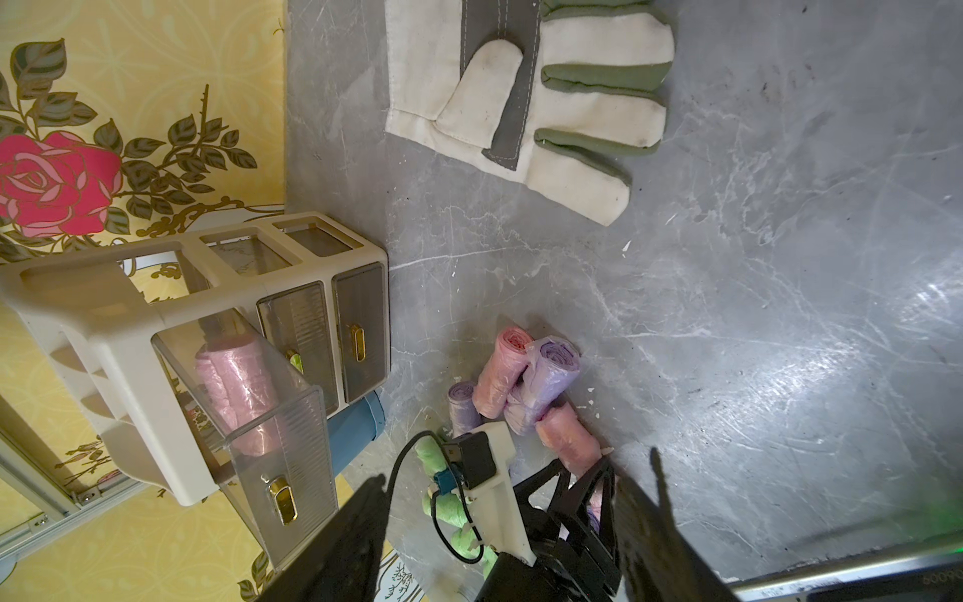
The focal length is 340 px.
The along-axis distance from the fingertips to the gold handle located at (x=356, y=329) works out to 30.0 cm.
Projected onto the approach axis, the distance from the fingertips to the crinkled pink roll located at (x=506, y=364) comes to 19.9 cm.
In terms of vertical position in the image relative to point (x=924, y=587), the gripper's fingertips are further up.
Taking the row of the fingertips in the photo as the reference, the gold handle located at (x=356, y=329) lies above it.
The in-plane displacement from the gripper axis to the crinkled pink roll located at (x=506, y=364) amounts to 1.2 cm right and 10.4 cm down.
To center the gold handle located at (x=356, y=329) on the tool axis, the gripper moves 17.2 cm left and 12.8 cm down.
